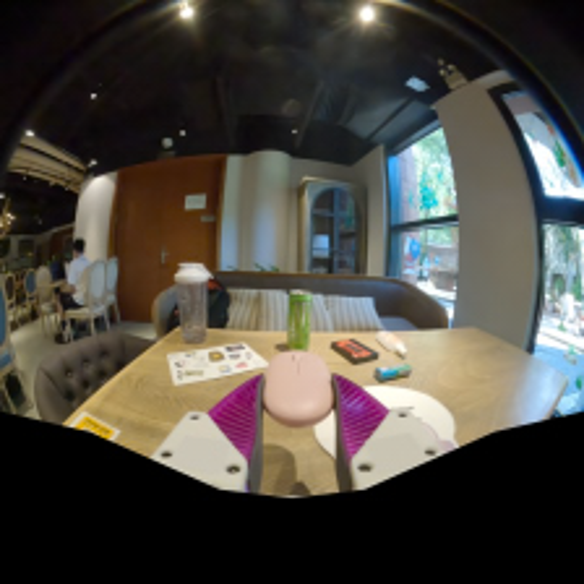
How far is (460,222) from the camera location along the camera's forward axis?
1240mm

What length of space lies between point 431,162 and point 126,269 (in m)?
4.196

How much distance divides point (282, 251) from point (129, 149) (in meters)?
3.086

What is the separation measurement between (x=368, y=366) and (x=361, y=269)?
2618 mm

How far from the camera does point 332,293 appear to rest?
63.48 inches

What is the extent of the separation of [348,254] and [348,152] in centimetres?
161.7

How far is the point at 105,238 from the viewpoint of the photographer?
8.422 ft

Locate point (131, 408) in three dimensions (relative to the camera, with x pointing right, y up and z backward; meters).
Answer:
(-0.267, -0.193, -0.266)

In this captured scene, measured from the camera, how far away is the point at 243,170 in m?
2.933

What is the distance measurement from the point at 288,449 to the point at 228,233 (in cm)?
302.3

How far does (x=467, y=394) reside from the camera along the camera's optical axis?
0.311 metres

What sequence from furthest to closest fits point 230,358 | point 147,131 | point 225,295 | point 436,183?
point 147,131 > point 436,183 > point 225,295 > point 230,358

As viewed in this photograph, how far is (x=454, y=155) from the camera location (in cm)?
112.8

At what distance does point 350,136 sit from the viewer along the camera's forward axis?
2386 millimetres

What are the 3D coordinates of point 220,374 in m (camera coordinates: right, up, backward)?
(-0.147, -0.169, -0.429)

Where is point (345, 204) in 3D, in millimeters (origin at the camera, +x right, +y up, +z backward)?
(716, 1174, -2877)

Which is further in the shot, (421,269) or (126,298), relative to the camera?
(126,298)

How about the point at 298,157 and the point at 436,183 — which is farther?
the point at 298,157

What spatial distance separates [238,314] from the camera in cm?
144.2

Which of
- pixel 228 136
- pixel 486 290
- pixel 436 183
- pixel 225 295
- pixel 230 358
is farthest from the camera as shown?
pixel 228 136

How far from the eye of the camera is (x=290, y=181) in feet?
10.143

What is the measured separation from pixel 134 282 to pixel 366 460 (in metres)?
3.710

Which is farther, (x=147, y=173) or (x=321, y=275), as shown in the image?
(x=147, y=173)
